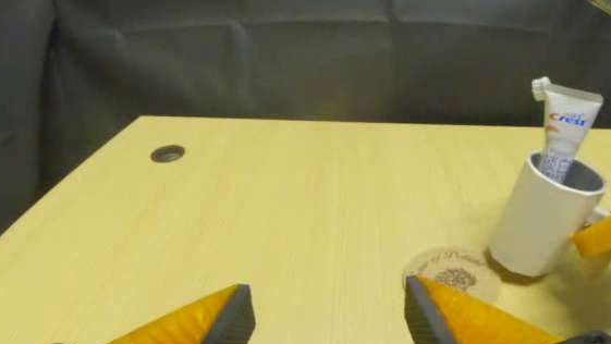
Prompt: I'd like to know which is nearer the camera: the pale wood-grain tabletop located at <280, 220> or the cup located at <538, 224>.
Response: cup

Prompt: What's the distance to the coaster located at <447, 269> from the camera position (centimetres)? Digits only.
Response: 33.6

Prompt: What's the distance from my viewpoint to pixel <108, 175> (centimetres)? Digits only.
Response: 52.8

